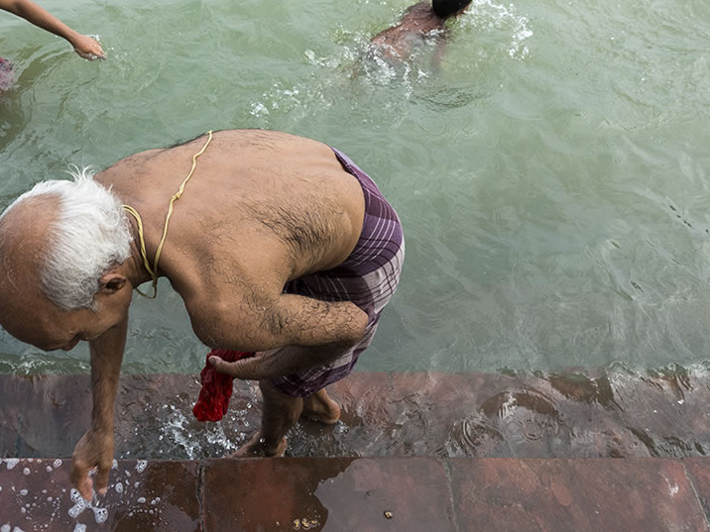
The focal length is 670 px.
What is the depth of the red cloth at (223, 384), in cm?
257.8
